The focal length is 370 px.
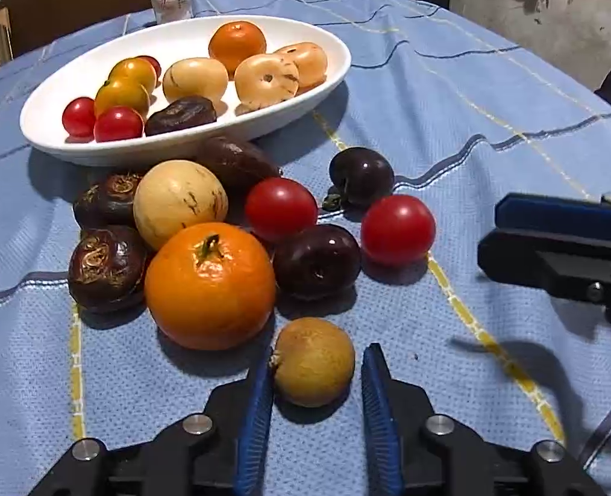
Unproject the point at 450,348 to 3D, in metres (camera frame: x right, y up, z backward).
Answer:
(0.055, -0.037, -0.128)

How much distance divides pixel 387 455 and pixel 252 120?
0.159 m

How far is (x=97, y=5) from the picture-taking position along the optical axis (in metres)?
0.937

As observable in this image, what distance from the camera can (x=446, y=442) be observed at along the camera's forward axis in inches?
2.61

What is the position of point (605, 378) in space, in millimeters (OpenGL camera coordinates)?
(125, -53, -110)

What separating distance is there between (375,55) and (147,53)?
22.7cm

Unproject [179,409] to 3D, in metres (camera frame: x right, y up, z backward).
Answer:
(-0.044, -0.055, -0.115)

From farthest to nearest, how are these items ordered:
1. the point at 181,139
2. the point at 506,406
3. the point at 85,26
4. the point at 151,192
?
the point at 85,26 → the point at 181,139 → the point at 151,192 → the point at 506,406

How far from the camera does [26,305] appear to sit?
13.8 centimetres

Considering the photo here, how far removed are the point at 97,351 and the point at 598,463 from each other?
7.83 inches

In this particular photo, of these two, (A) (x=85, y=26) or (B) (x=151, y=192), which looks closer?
(B) (x=151, y=192)

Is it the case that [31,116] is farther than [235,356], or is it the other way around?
[31,116]

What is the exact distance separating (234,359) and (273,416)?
0.086 ft

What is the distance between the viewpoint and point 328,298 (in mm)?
146

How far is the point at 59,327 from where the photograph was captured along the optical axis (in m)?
0.134

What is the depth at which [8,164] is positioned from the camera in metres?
0.224

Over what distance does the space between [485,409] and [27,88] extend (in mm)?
545

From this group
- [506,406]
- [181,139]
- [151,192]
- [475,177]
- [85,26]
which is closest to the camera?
[506,406]

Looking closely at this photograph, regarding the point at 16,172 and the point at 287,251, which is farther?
the point at 16,172

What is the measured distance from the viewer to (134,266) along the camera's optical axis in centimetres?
13.4

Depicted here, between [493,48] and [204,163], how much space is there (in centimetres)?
42.5

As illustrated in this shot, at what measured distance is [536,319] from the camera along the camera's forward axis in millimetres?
130

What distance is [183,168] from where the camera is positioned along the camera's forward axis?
14.3 cm
